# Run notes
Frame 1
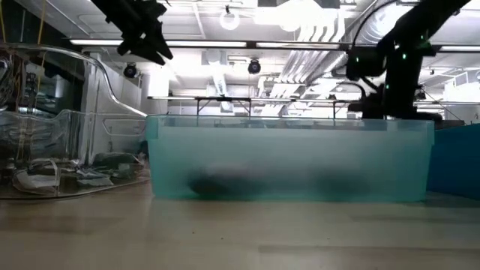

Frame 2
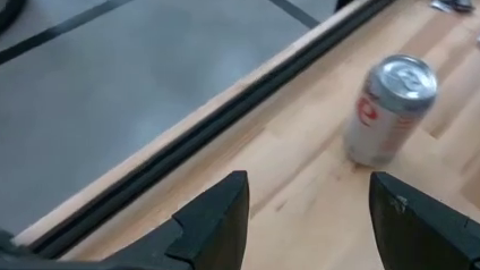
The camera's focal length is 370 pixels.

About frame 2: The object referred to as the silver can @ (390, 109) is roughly 0.131m long.
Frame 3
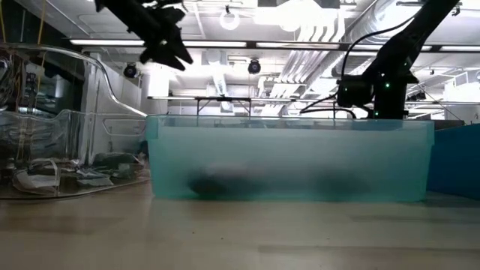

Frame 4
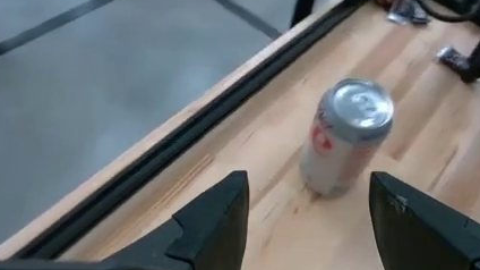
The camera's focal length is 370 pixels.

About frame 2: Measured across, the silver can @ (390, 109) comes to 0.062m.
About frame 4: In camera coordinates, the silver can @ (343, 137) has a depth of 0.303m.
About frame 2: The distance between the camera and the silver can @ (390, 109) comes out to 0.329m.
